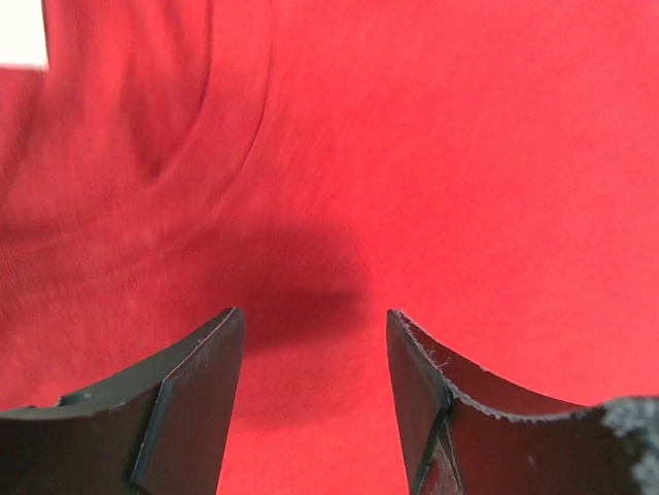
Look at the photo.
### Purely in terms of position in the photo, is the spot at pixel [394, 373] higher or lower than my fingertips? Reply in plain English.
The spot at pixel [394, 373] is lower in the photo.

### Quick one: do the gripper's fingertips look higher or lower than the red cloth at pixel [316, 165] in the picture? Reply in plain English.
In the picture, the gripper's fingertips appear lower than the red cloth at pixel [316, 165].

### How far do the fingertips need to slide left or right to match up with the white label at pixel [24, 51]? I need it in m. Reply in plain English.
Measured sideways from the fingers, the position of the white label at pixel [24, 51] is 0.085 m left.

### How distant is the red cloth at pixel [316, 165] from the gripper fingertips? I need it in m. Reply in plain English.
Straight-line range from the fingertips to the red cloth at pixel [316, 165]: 0.056 m.

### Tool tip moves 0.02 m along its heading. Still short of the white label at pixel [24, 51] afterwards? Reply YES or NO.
YES

